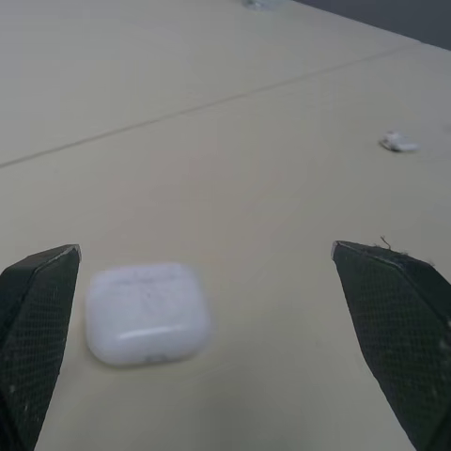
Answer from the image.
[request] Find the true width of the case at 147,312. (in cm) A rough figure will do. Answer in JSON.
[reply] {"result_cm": 5}
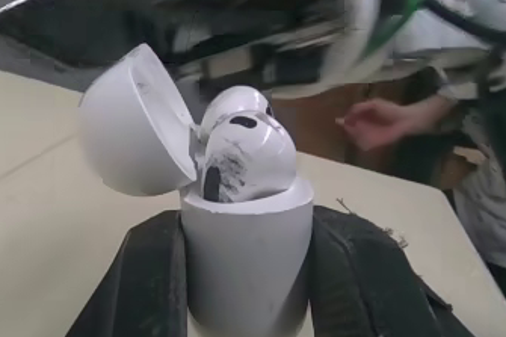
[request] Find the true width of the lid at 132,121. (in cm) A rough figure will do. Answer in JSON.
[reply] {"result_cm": 2}
